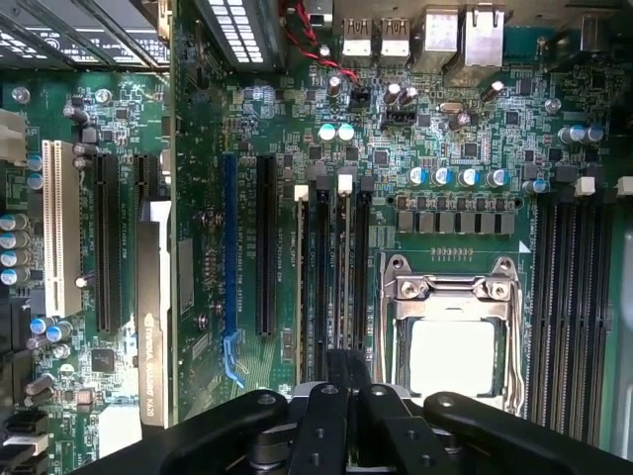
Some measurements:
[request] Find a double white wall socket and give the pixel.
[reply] No double white wall socket visible.
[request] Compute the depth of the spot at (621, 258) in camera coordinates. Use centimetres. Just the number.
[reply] 20.2
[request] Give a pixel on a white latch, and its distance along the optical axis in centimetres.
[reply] (344, 182), 18.1 cm
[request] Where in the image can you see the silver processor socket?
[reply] (450, 340)
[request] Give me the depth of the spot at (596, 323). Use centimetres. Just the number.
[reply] 20.2
